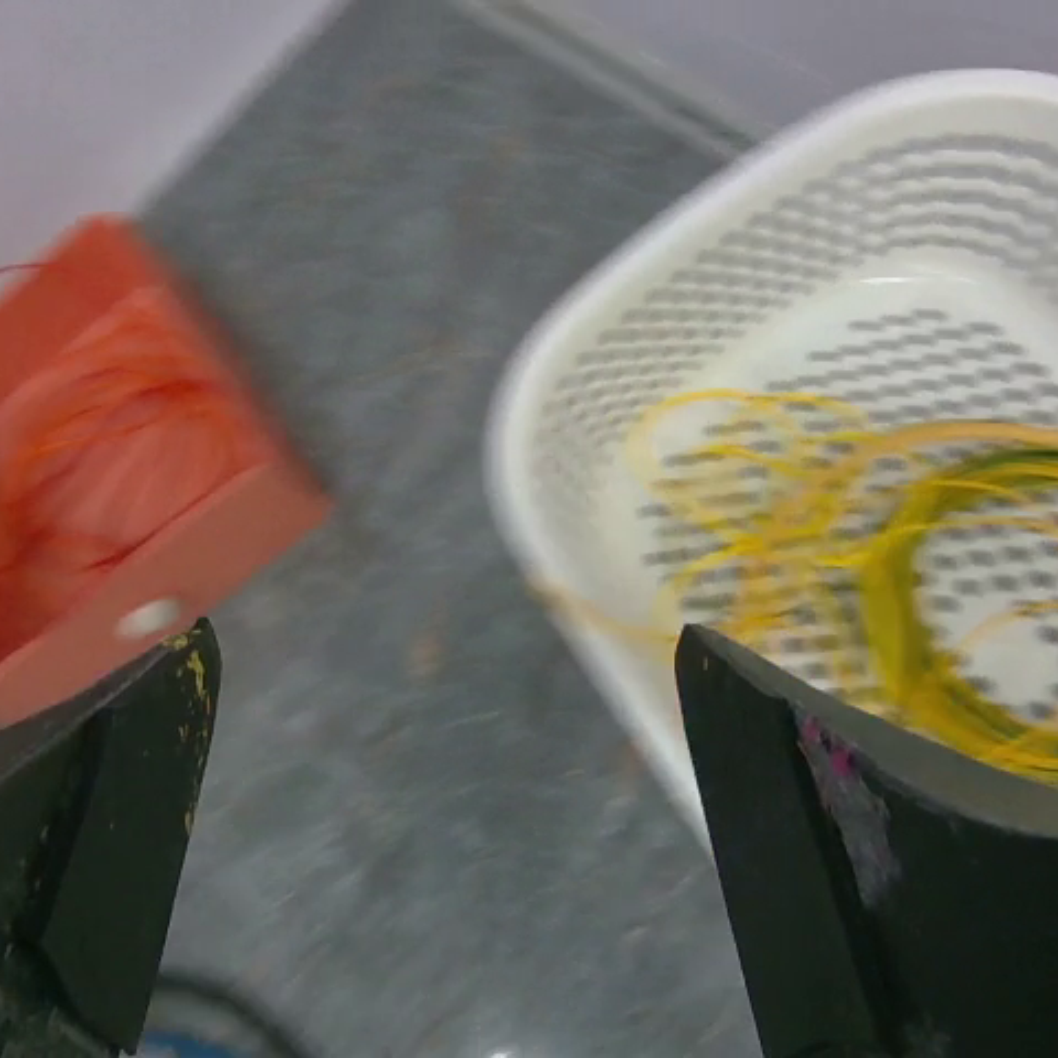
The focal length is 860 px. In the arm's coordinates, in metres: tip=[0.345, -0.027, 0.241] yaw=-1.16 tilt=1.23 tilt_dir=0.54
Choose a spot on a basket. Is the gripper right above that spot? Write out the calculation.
Basket: at (944, 252)
Spot straight below the gripper: (644, 757)
Gap right in the image ≈ 0.139 m
Gap up in the image ≈ 0.191 m
Image right, in the arm's axes = (cos(yaw), sin(yaw)) = (cos(-1.16), sin(-1.16)) = (0.399, -0.917)
Image up, in the arm's axes = (-sin(yaw), cos(yaw)) = (0.917, 0.399)
Move = gap right × image right + gap up × image up = 0.139 × (0.399, -0.917) + 0.191 × (0.917, 0.399) = (0.231, -0.051) m
Target = tip + move = (0.345, -0.027) + (0.231, -0.051) = (0.576, -0.078) m
Distance to move = √(0.231² + (-0.051)²) = 0.237 m
Lined up (within 0.02 m)? 0.237 ≥ 0.02, so no
